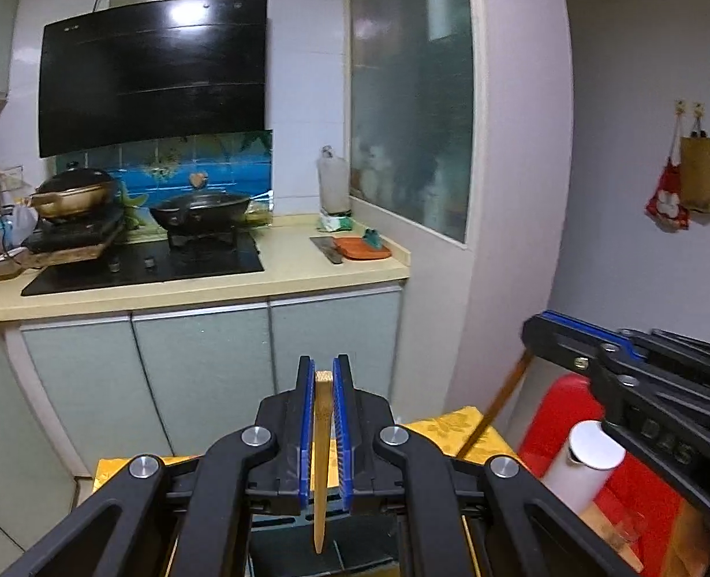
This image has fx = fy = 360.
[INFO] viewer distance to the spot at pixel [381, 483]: 0.069 metres
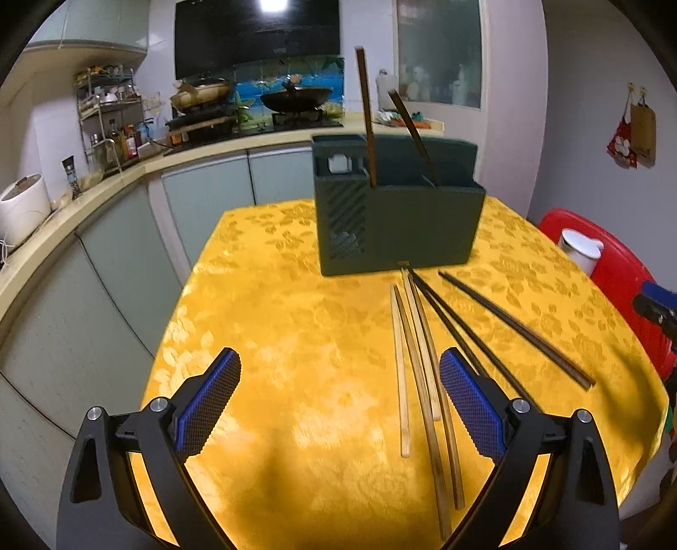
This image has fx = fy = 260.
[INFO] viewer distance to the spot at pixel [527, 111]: 0.575 metres
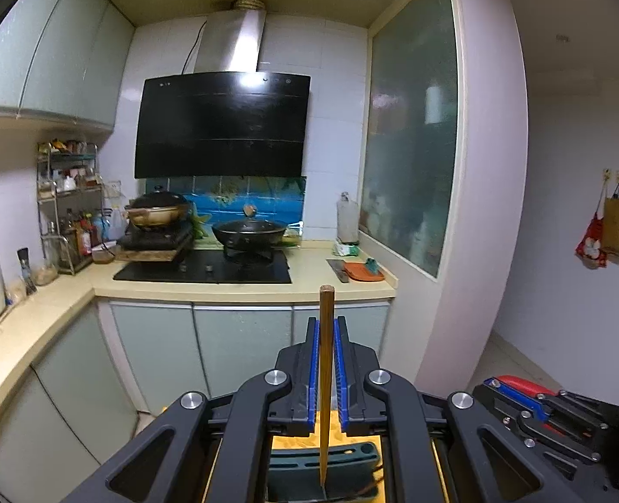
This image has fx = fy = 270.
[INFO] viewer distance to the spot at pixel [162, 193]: 1.005 metres
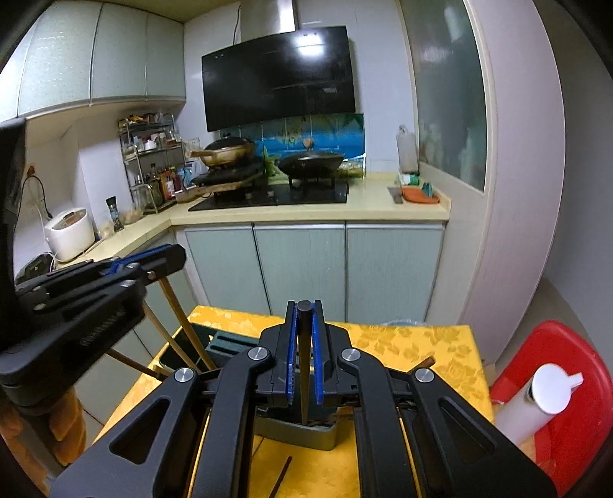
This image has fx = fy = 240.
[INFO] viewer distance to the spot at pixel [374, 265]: 0.898 metres
